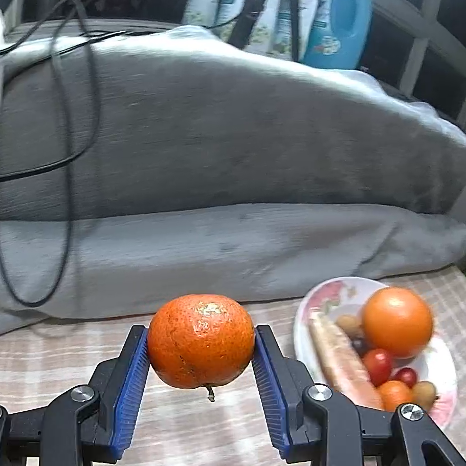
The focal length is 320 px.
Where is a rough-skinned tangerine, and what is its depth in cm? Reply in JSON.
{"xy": [201, 340], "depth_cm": 9.9}
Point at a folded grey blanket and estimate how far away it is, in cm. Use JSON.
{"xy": [156, 159], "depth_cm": 23.0}
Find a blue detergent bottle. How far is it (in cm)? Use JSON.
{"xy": [340, 16], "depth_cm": 45.5}
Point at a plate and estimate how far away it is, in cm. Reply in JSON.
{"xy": [440, 374], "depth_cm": 21.8}
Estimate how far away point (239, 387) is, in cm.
22.4
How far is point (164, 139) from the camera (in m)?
0.221
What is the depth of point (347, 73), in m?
0.301
